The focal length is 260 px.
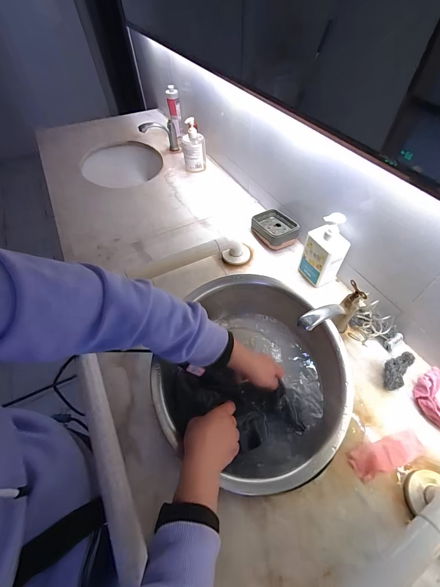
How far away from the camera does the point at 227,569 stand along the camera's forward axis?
359 mm

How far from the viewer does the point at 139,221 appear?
834mm

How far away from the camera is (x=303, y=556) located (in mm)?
361

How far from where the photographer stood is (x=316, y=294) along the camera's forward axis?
0.636m

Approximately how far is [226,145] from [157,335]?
3.312 ft

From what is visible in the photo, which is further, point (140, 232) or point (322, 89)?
point (322, 89)

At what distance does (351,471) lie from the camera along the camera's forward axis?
1.359 feet

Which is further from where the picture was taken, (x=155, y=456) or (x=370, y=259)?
(x=370, y=259)

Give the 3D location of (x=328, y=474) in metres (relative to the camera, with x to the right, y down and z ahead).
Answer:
(0.177, 0.293, 0.415)

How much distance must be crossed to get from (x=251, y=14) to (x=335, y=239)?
54.6 centimetres

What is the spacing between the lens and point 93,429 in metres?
0.397

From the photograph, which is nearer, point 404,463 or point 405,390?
point 404,463

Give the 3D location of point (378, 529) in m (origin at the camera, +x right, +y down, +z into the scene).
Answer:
(0.232, 0.343, 0.369)

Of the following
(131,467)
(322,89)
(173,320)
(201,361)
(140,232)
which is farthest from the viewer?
(322,89)

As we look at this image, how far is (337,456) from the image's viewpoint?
1.395 ft

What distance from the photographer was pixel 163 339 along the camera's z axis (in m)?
0.333

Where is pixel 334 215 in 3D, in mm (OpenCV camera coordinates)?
(233, -158, 509)

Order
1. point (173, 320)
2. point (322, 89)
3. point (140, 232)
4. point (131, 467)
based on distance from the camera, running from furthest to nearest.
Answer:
point (322, 89), point (140, 232), point (131, 467), point (173, 320)

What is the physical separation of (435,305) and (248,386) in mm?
446

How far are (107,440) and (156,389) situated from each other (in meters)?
0.094

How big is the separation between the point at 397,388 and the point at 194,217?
67.7cm

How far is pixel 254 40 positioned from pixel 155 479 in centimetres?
107.1

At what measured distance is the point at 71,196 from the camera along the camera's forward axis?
93.1 cm
